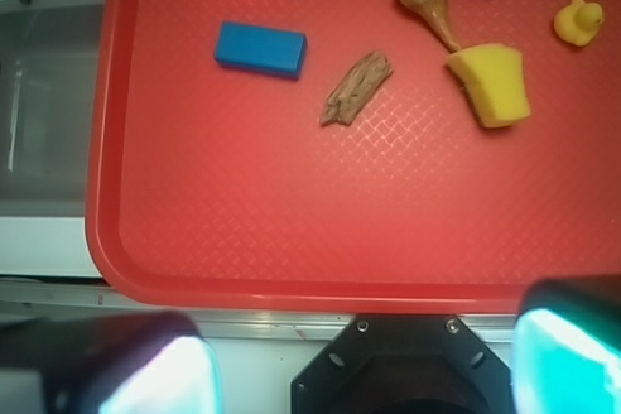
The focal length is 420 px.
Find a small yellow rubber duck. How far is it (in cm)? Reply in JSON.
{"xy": [577, 23], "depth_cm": 29.2}
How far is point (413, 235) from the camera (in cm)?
29.3
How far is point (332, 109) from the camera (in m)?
0.288
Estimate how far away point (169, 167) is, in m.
0.296
